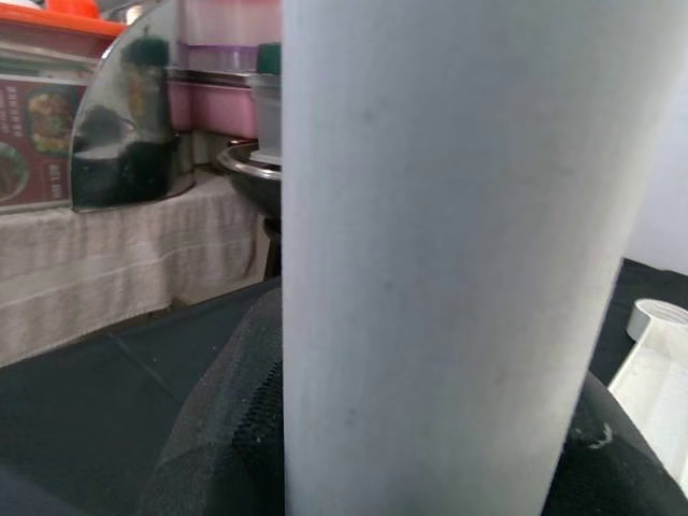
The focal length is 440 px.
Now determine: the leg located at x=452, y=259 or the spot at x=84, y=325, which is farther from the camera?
the spot at x=84, y=325

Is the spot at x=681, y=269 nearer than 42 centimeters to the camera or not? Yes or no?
no

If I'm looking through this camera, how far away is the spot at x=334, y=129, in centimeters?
5 centimeters

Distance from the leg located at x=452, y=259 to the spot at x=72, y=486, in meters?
0.27 meters

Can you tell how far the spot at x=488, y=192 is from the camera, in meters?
0.05 meters

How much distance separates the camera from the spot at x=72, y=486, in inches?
9 inches

